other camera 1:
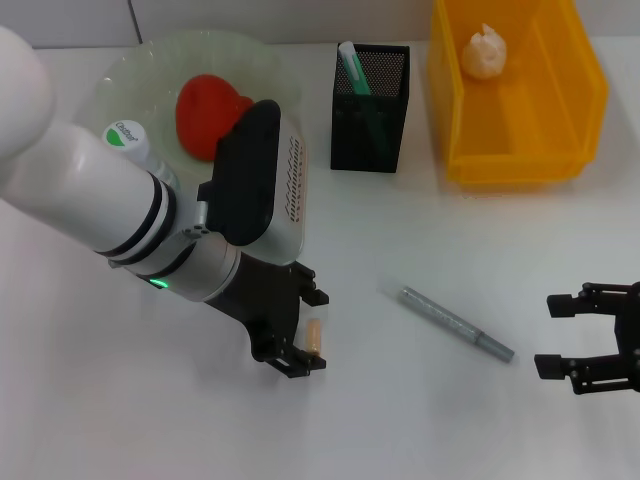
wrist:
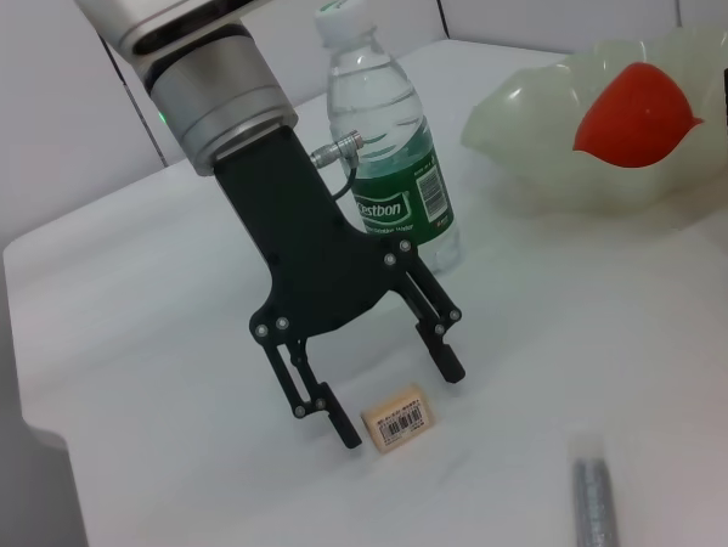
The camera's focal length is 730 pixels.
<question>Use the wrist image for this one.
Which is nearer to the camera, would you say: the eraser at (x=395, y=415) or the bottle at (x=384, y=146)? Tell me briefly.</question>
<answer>Going with the eraser.</answer>
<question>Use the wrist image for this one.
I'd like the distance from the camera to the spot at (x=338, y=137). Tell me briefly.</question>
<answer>Around 45.4 centimetres.</answer>
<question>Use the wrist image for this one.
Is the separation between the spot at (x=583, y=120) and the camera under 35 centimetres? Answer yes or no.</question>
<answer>No.</answer>
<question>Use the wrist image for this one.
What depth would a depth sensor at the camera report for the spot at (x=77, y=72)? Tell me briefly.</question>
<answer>80.8 centimetres or so.</answer>
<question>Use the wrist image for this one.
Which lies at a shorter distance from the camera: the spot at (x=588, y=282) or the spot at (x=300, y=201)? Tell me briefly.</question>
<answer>Closer: the spot at (x=300, y=201)</answer>
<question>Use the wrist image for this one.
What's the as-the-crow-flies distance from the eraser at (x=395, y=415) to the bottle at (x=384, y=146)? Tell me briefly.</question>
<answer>16.9 centimetres or so.</answer>
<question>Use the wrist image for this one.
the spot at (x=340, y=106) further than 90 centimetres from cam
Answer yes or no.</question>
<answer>No.</answer>
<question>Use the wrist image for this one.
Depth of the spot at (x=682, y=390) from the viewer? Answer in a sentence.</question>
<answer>The spot at (x=682, y=390) sits about 34.1 centimetres away.</answer>
